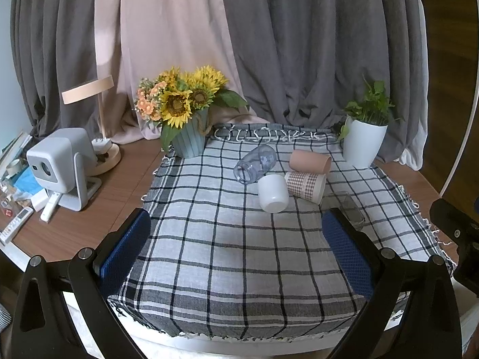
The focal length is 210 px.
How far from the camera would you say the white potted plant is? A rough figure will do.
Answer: Approx. 21 in.
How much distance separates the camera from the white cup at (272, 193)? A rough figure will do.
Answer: Approx. 16 in.
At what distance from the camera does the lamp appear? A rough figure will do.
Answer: Approx. 17 in.
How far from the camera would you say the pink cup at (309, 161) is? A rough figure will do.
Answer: Approx. 20 in.
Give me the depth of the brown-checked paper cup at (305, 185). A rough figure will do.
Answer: Approx. 17 in.
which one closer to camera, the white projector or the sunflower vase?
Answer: The white projector.
